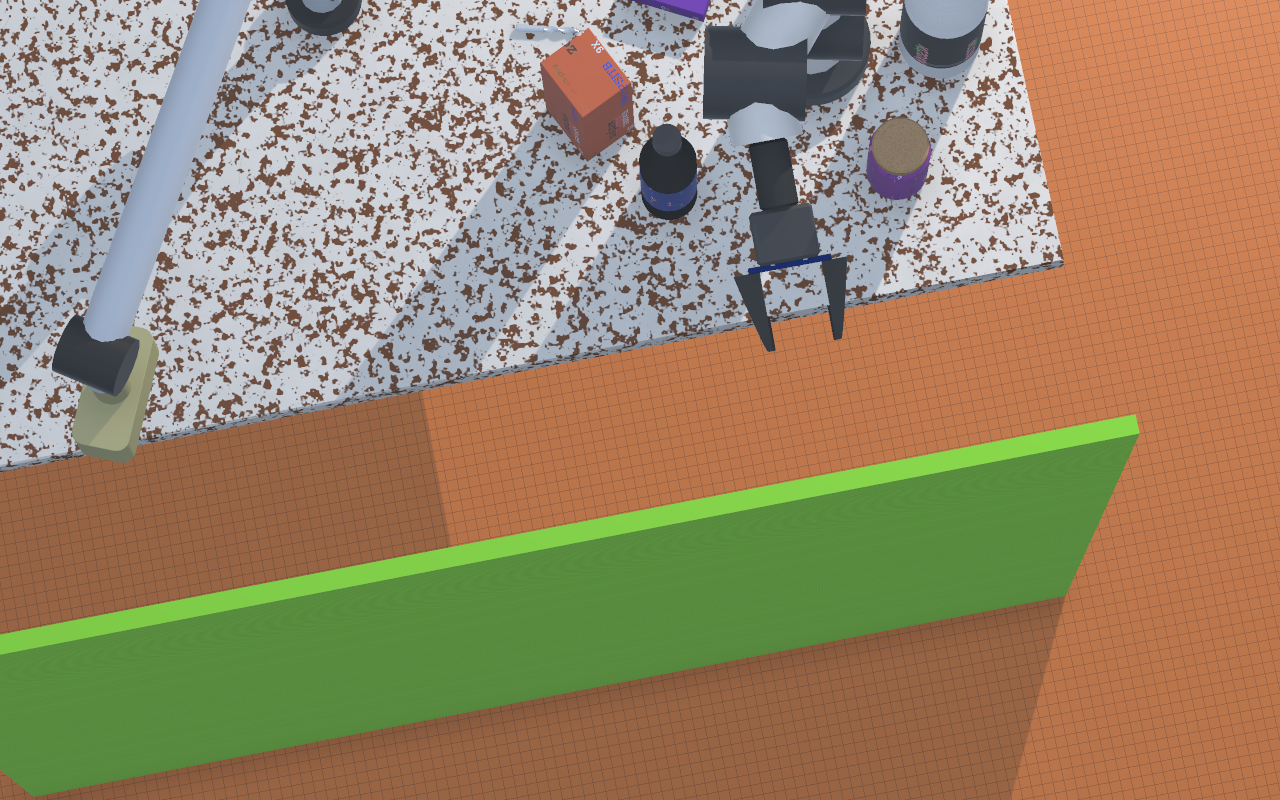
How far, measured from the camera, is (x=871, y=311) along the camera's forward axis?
19.077ft

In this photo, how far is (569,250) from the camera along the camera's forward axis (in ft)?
16.442

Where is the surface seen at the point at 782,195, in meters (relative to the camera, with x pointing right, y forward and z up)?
(0.147, 4.836, 0.210)

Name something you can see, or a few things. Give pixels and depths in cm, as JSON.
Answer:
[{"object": "box", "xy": [587, 94], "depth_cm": 485.7}, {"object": "bottle", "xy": [668, 174], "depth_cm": 485.9}]

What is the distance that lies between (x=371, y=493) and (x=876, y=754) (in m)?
0.697

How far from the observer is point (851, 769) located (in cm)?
570.2

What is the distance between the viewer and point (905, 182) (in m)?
4.938

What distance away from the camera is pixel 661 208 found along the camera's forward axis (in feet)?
16.303

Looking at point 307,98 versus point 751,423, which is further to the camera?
point 751,423

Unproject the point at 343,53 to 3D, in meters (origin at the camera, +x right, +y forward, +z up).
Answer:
(-0.319, 5.059, 0.373)

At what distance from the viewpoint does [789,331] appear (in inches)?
228.80

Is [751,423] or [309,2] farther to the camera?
[751,423]

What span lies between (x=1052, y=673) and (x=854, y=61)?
1029 millimetres

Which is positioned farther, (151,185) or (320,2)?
(320,2)

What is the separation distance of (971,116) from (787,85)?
0.308 m

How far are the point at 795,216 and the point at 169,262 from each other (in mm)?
686

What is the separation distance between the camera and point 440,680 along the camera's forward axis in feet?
17.821

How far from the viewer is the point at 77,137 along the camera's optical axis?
504.5 centimetres
